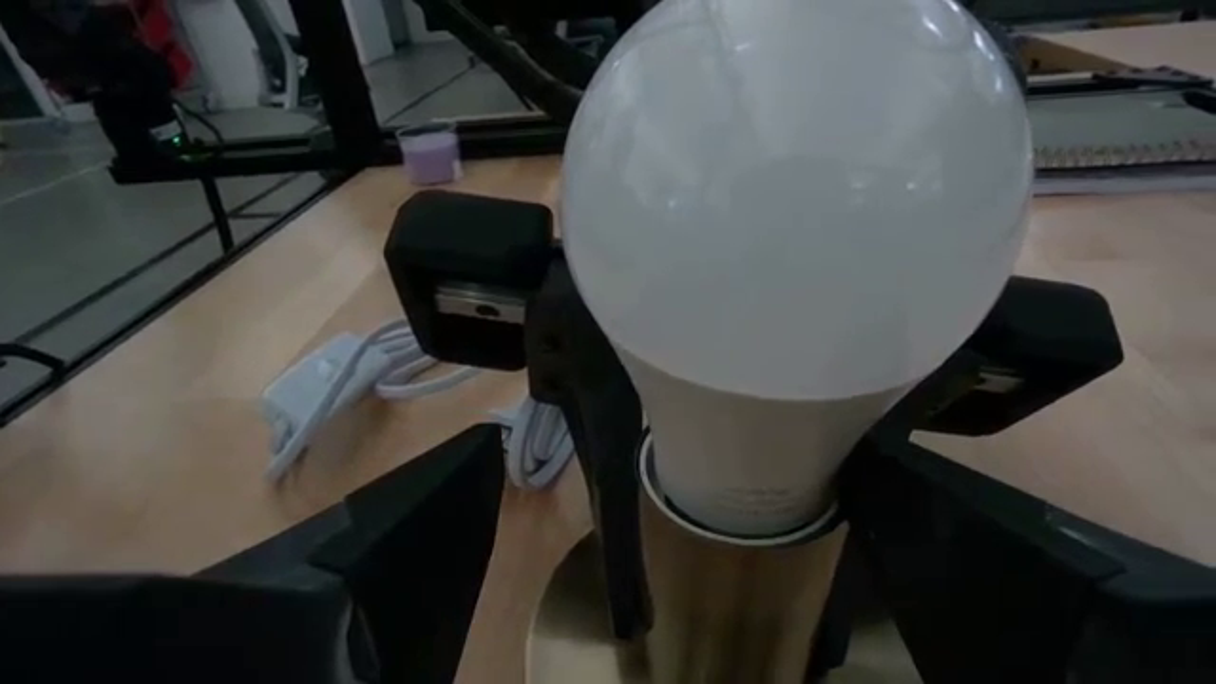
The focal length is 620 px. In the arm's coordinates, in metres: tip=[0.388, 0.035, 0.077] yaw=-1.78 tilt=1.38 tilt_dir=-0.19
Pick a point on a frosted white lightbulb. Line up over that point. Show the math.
Frosted white lightbulb: at (795, 177)
Spot straight below the gripper: (673, 452)
Error right in the picture ≈ 0.013 m
Error up in the picture ≈ -0.019 m, ignoring height (the point only appears above the landing spot because of the viewpoint)
Picture right, in the arm's axes = (cos(yaw), sin(yaw)) = (cos(-1.78), sin(-1.78)) = (-0.208, -0.978)
Picture up, in the arm's axes = (-sin(yaw), cos(yaw)) = (0.978, -0.208)
Move = error right × picture right + error up × picture up = 0.013 × (-0.208, -0.978) + (-0.019) × (0.978, -0.208) = (-0.021, -0.009) m
Target = tip + move = (0.388, 0.035) + (-0.021, -0.009) = (0.367, 0.026) m
Length of the move = √((-0.021)² + (-0.009)²) = 0.023 m
Lined up before moving (within 0.02 m)? 0.023 ≥ 0.02, so no
